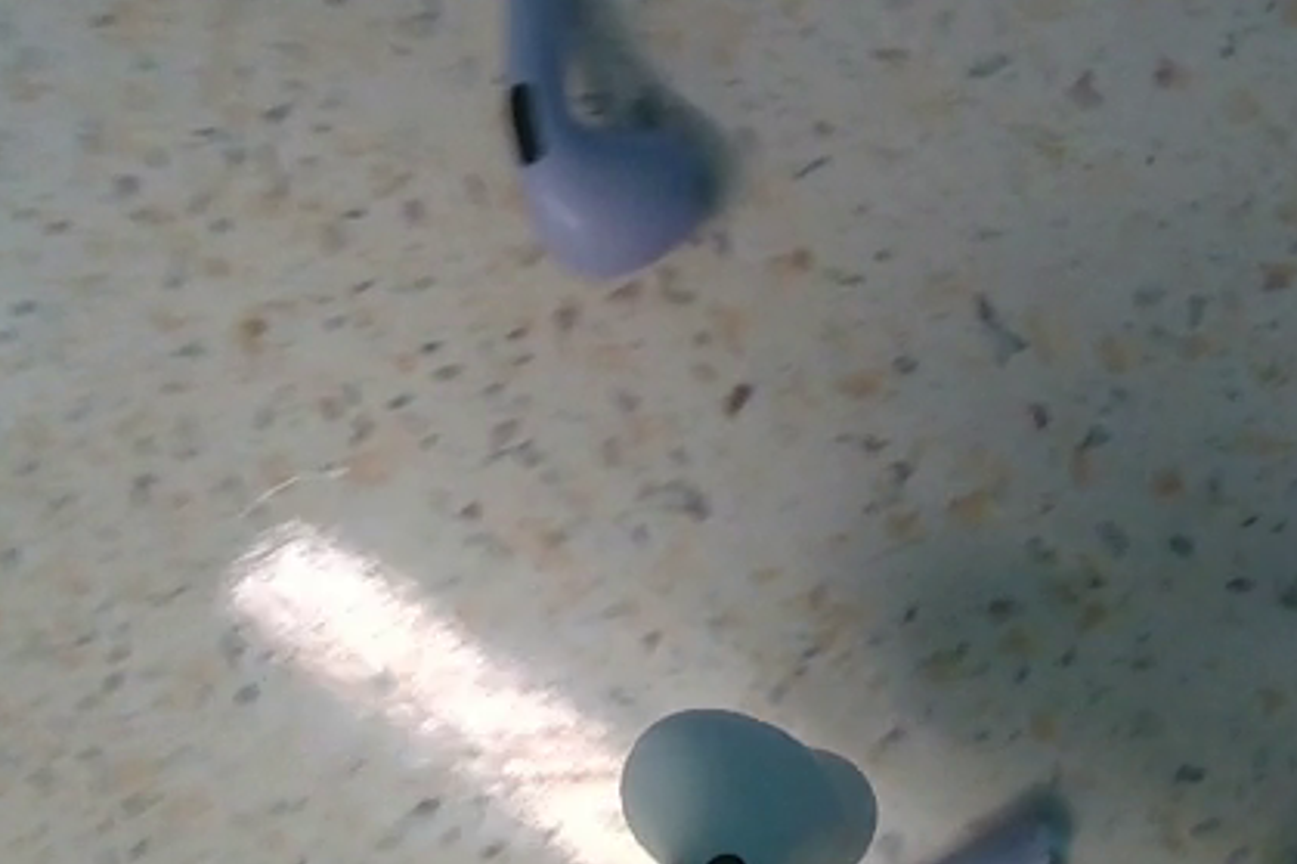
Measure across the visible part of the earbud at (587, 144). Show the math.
Actual size: about 2.5 cm
Endpoints: (509, 37), (664, 250)
Apparent size = sqrt((664 - 509)^2 + (250 - 37)^2) = 263 px
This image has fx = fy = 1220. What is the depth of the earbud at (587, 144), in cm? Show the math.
Distance from the camera = focal length * actual size / apparent size = 1220 * 2.5 / 263 = 11.6 cm
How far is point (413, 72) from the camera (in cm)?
12.7
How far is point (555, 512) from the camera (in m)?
0.130
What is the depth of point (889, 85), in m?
0.114
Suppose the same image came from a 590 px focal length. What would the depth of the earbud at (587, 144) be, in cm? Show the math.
Distance from the camera = focal length * actual size / apparent size = 590 * 2.5 / 263 = 5.6 cm
